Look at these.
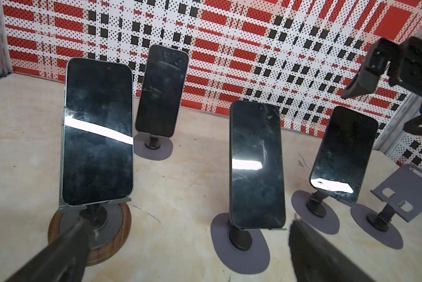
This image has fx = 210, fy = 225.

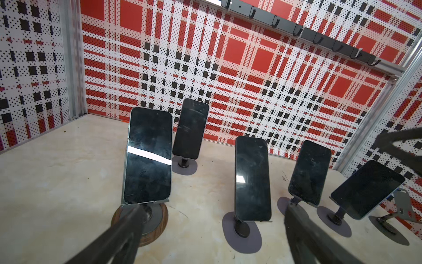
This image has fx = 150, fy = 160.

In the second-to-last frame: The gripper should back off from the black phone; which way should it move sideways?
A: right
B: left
B
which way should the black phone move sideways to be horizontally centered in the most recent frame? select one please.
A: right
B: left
B
